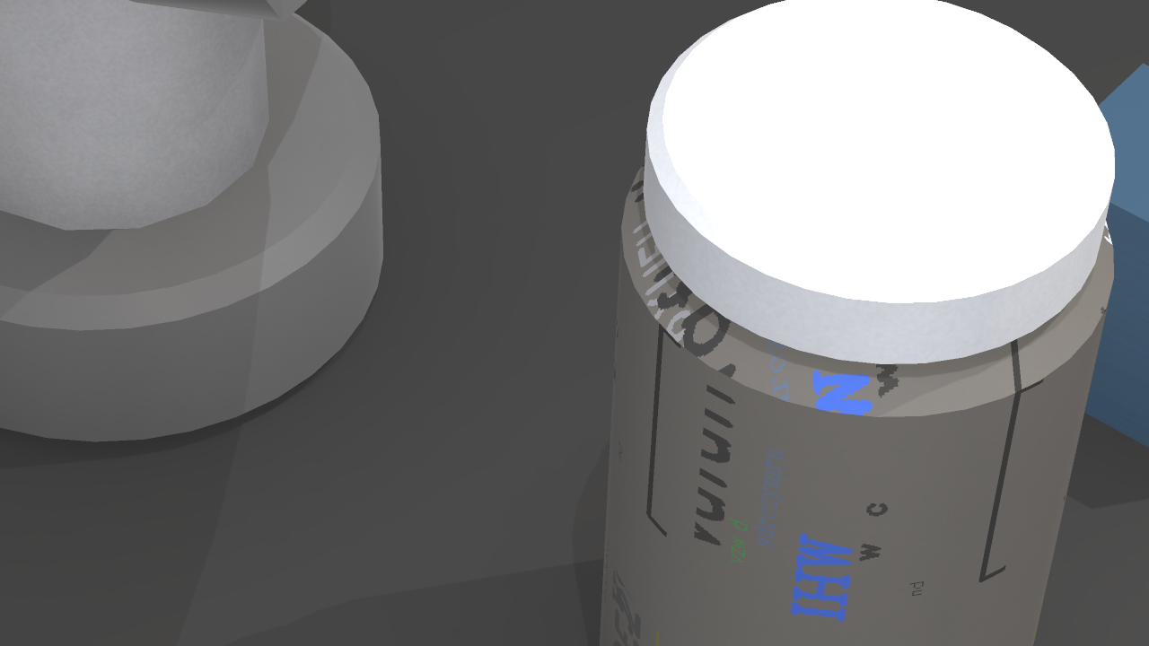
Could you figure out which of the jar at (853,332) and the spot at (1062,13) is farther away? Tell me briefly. The spot at (1062,13) is the farther one.
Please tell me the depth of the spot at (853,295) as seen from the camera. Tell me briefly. The depth is 36.5 cm.
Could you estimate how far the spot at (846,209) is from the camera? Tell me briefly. 37.4 cm, roughly.
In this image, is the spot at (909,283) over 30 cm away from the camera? Yes.
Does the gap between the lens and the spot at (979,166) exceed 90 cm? No.
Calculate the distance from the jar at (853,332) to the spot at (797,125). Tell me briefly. I get 3.2 cm.
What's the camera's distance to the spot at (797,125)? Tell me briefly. Close to 38.5 cm.
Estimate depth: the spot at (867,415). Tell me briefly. It's 37.5 cm away.
